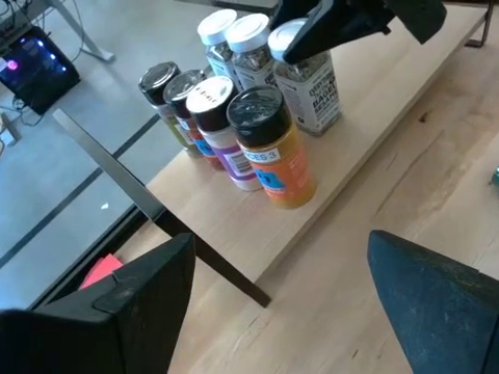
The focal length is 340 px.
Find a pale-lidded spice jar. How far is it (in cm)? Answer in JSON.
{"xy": [304, 78], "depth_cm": 28.7}
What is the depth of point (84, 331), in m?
0.05
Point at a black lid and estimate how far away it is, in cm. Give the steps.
Pixel: (258, 114)
Edge pixels: (235, 128), (283, 104)
Apparent size = √((283 - 235)² + (128 - 104)²) = 54 px
Physical size ≈ 3.8 cm
Depth = focal length · physical size / apparent size = 340 · 3.8 / 54 = 23.9 cm
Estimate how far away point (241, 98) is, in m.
0.25
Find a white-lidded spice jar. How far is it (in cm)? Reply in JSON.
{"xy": [211, 27], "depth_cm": 34.0}
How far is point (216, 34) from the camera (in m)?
0.34
